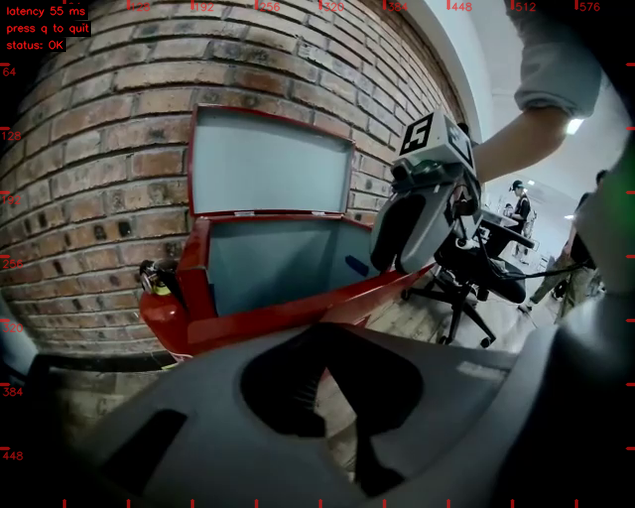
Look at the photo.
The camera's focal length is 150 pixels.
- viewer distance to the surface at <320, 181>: 35.0 cm
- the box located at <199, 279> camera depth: 10.0 cm
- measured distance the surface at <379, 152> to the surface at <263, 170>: 38.0 cm
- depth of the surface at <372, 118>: 34.7 cm
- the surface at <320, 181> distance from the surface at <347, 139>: 13.6 cm
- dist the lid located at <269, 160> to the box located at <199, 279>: 27.2 cm
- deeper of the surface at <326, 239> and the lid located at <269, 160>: the surface at <326, 239>
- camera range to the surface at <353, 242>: 37.7 cm
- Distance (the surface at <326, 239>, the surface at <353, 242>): 7.6 cm
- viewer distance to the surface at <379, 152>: 41.9 cm
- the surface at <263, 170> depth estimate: 27.0 cm
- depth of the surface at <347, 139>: 33.0 cm
